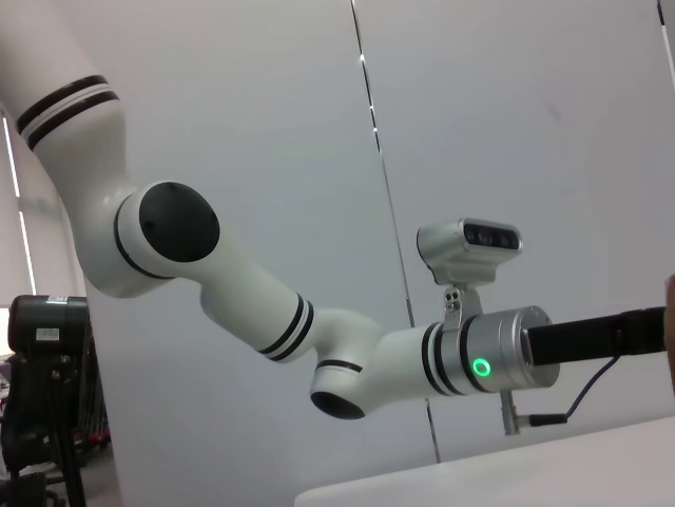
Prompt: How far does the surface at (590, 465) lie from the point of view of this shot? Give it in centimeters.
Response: 75.5cm.

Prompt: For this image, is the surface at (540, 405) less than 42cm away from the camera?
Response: No.

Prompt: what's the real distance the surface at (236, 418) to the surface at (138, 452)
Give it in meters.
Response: 0.132m.

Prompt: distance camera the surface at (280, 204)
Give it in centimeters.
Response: 86.3cm.

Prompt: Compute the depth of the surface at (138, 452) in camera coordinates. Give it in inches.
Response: 32.8in.

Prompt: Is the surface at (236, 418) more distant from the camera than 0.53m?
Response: Yes.

